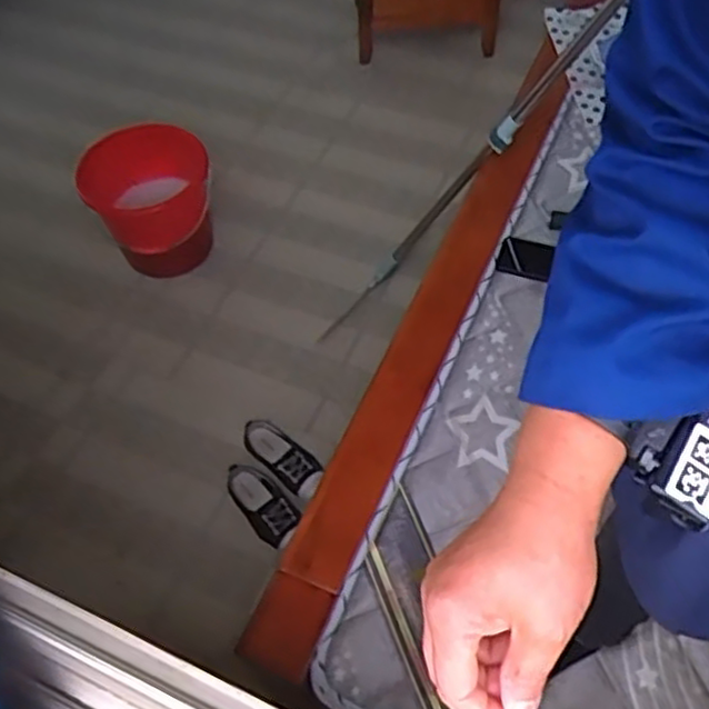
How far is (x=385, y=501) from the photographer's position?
3.469 ft

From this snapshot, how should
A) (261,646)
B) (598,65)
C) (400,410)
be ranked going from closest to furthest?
(261,646) → (400,410) → (598,65)

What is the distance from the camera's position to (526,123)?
127.8 cm

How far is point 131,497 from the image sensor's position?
1554 mm

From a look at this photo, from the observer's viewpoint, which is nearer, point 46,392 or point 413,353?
point 413,353

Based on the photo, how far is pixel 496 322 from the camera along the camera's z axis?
1.221 m

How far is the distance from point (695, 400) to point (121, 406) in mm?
1506

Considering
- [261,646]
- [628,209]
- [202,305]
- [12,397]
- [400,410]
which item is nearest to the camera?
[628,209]

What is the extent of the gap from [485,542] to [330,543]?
2.387ft

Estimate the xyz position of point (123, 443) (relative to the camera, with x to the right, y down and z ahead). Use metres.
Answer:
(-0.499, 0.193, 1.612)

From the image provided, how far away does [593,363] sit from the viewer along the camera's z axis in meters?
0.328

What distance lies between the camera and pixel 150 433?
1632 millimetres

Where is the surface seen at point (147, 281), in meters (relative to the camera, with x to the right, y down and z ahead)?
(-0.526, -0.185, 1.892)

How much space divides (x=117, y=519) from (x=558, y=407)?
135.8 centimetres

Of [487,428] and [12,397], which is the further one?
[12,397]

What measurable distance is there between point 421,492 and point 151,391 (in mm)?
853

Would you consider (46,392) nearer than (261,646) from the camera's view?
No

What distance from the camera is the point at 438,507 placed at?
1.053 meters

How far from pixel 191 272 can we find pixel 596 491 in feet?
5.493

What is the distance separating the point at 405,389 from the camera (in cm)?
113.1

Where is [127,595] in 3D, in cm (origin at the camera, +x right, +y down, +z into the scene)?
(-45.0, 47.7, 147.7)

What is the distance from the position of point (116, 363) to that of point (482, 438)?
3.233 feet

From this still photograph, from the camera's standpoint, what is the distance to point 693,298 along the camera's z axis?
0.321 meters
